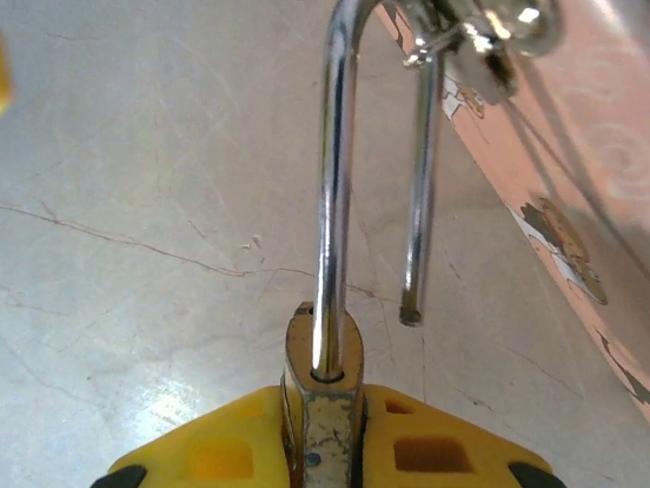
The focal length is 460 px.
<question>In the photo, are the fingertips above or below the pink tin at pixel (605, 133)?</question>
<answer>Below.</answer>
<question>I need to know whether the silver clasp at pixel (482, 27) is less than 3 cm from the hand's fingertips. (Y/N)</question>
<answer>N.</answer>
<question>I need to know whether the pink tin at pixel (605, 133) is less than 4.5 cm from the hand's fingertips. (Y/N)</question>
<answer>N.</answer>
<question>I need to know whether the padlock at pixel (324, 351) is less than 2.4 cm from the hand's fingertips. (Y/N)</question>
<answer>N.</answer>
